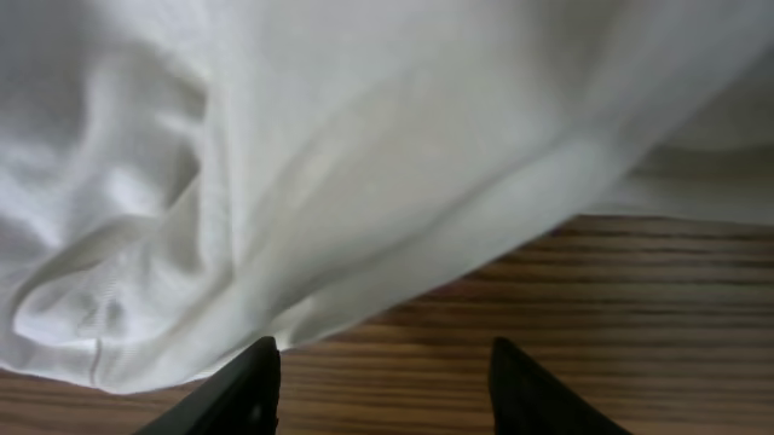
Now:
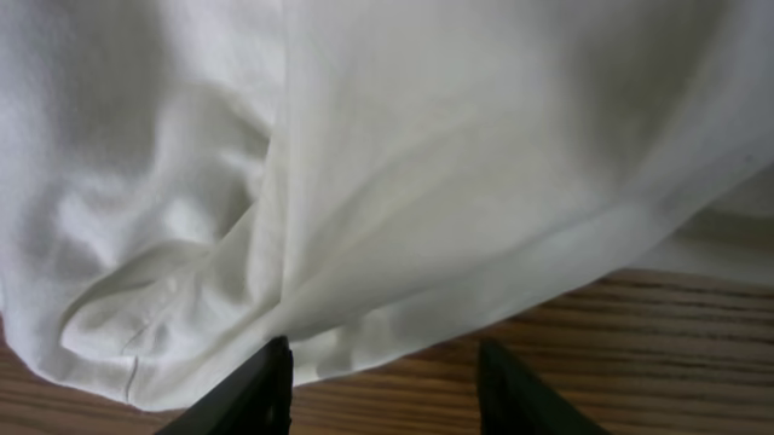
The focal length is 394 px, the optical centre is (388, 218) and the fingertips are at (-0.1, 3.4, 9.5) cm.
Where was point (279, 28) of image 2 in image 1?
out of view
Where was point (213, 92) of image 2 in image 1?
[146, 52]
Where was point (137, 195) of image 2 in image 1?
[71, 166]
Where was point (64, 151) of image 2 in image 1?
out of view
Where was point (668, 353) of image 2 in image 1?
[638, 301]
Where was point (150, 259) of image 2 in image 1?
[102, 237]
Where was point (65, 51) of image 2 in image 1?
out of view
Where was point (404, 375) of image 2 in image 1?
[378, 341]
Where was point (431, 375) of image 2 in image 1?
[404, 340]
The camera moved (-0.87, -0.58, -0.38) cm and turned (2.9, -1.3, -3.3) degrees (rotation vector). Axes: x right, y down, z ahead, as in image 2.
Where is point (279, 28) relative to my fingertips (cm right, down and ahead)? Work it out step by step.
In image 1: out of view, so can't triangulate
Depth by eye: about 8.0 cm
Right of the camera = (x - centre x) * depth / focal length = (279 - 388) * 8.0 / 394 = -2.2 cm
Down from the camera = (y - centre y) * depth / focal length = (28 - 218) * 8.0 / 394 = -3.9 cm
Offset = (right, down, depth) - fingertips = (-2.2, -3.9, 8.0) - (-0.1, 3.4, 9.5) = (-2.1, -7.3, -1.5) cm
Between the fingers? no
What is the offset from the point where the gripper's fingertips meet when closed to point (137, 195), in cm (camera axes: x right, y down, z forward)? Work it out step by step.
In image 1: (71, 166)
Lens distortion: small
Without the rotation = (71, 166) rotated by (-2.9, 1.3, 3.3) degrees = (90, 169)
Parallax in x = 90 - 137 = -47 px
Pixels from centre = 90 - 388 = -298 px
Depth = (focal length * move right - pixels from centre * move ahead) / parallax = (394 * (-0.87) - (-298) * (-0.38)) / (-47) = (-342.78 - 113.24) / (-47) = -456.02 / (-47) = 9.7 cm
Right of the camera = (x - centre x) * depth / focal length = (137 - 388) * 9.7 / 394 = -6.2 cm
Down from the camera = (y - centre y) * depth / focal length = (195 - 218) * 9.7 / 394 = -0.6 cm
Offset = (right, down, depth) - fingertips = (-6.2, -0.6, 9.7) - (-0.1, 3.4, 9.5) = (-6.1, -4.0, 0.2) cm
Between the fingers? no
